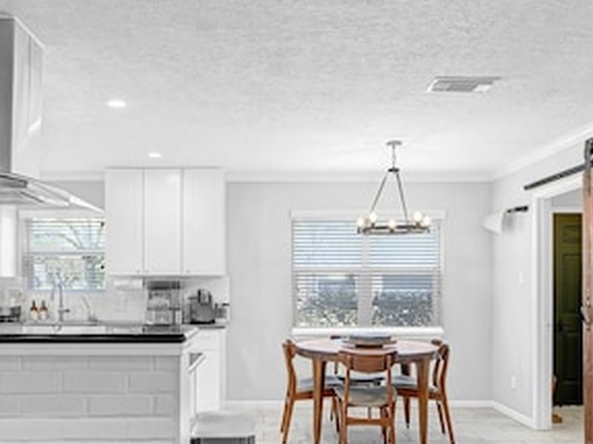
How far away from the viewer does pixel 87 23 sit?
305 cm

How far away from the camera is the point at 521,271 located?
6.27 m

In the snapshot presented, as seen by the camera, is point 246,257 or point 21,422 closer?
point 21,422

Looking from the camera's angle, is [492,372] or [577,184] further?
[492,372]

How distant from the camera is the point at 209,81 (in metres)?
3.94

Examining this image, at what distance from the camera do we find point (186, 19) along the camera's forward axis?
9.93 feet

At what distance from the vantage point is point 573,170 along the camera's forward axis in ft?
17.4

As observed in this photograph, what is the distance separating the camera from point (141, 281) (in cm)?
680

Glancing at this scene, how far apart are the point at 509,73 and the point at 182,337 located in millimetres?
2367

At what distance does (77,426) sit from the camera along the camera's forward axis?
246cm

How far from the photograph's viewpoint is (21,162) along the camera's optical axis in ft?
9.87

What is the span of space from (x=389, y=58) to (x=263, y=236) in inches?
144

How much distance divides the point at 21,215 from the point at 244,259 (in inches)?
88.7

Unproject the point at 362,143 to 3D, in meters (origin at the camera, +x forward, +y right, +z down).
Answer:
(5.57, 0.50, -0.59)

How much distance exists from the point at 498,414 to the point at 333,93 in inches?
154

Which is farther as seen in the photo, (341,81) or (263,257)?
(263,257)

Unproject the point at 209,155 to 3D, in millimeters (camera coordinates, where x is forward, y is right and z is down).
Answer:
(6061, -752, -552)

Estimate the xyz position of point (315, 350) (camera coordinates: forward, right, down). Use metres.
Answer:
(5.16, 0.13, 0.96)

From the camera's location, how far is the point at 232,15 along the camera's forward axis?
9.80 feet

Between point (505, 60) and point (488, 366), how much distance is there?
13.7ft

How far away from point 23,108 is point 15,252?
4.10 metres

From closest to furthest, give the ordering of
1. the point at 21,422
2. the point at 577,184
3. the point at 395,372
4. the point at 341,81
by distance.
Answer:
the point at 21,422, the point at 341,81, the point at 577,184, the point at 395,372

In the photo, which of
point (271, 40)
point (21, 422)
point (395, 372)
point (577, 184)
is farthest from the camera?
point (395, 372)
